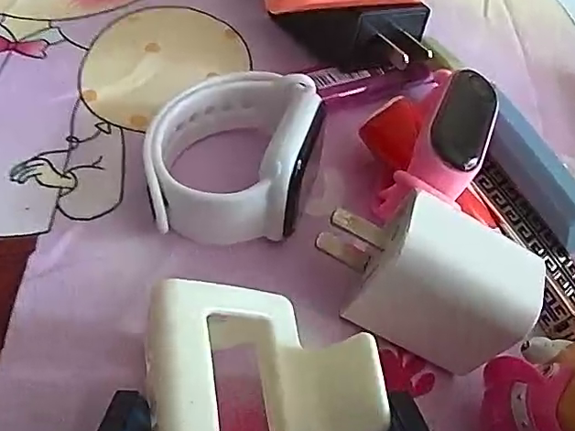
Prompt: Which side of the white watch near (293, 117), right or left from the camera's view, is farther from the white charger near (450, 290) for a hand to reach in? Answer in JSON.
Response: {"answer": "left"}

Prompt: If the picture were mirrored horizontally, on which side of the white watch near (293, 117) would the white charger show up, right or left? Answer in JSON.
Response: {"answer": "left"}

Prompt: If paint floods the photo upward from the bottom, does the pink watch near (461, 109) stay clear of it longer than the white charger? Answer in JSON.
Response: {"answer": "yes"}

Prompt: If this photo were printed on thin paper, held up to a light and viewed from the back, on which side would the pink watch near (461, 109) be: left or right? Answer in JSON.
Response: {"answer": "left"}

